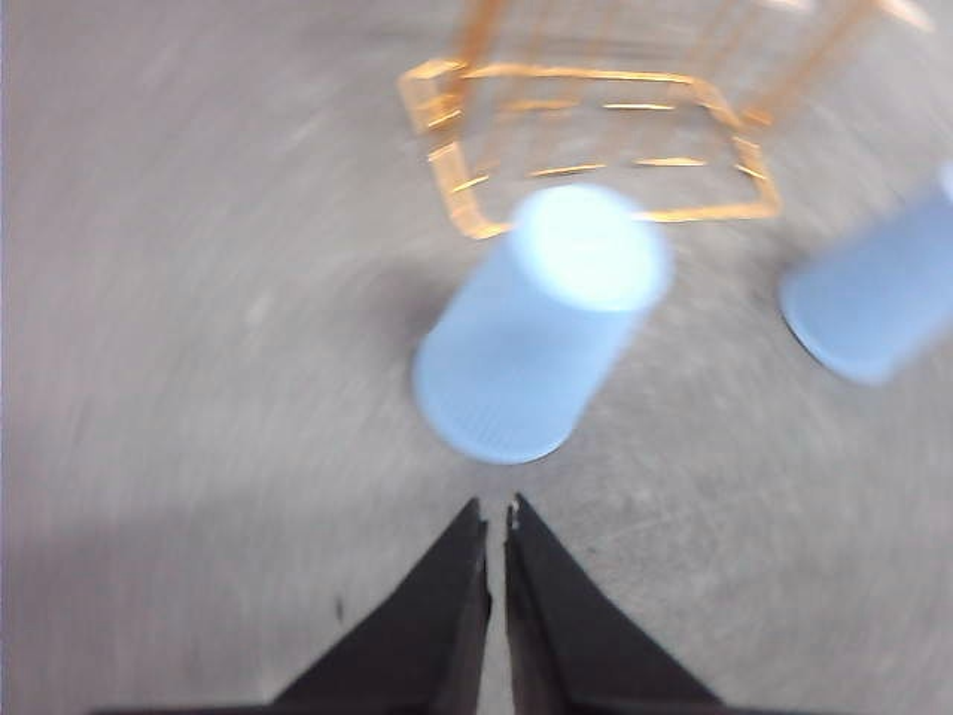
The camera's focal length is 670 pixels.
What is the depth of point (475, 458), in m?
0.311
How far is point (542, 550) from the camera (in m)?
0.105
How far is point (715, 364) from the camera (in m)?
0.380
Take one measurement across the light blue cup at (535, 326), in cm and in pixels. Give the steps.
Actual size ≈ 13.1 cm
Edge pixels: (455, 448), (621, 199)
Apparent size = √((621 - 455)² + (448 - 199)²) = 299 px
